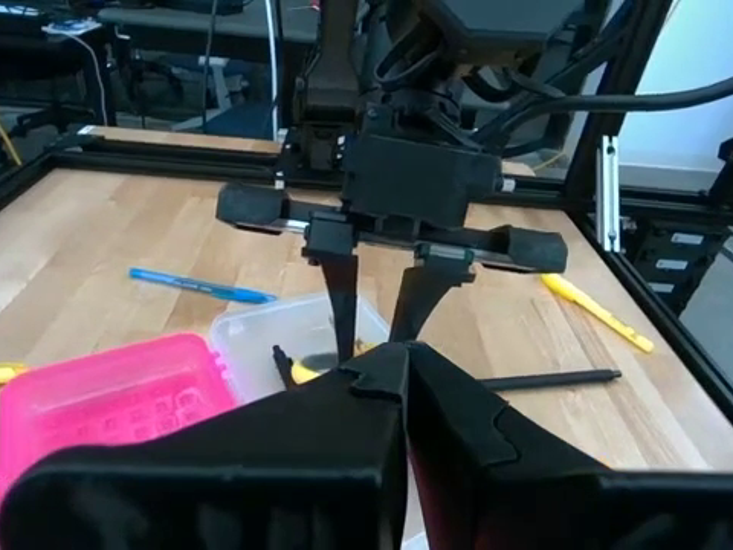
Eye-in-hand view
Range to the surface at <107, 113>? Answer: 1.985 m.
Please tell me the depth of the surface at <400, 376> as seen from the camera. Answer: 0.086 m.
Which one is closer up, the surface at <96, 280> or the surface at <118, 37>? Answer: The surface at <96, 280>.
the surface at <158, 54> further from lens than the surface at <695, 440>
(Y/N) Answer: Y.
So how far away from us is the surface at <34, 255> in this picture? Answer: 0.479 m.
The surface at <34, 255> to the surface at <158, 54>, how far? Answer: 0.654 m.
